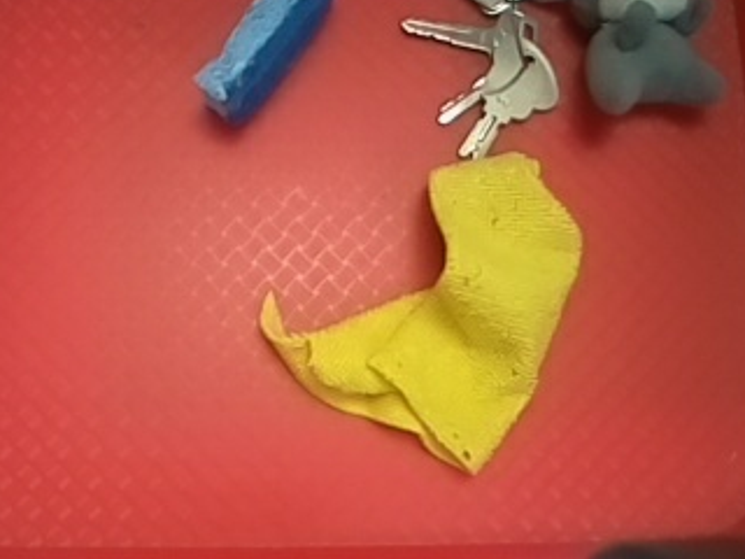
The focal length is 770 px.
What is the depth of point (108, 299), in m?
0.297
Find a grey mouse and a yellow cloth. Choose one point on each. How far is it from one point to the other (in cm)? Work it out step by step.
Grey mouse: pixel (643, 45), depth ≈ 27.8 cm
Yellow cloth: pixel (457, 315), depth ≈ 27.1 cm
Gap across the image ≈ 12.5 cm
Depth gap = 27.8 - 27.1 = 0.7 cm
Straight-line distance = sqrt(gap across the image^2 + depth gap^2) = sqrt(12.5^2 + 0.7^2) = 12.5 cm
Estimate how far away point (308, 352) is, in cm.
28.9
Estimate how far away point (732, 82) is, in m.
0.310
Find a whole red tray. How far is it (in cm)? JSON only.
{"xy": [52, 422], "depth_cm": 29.3}
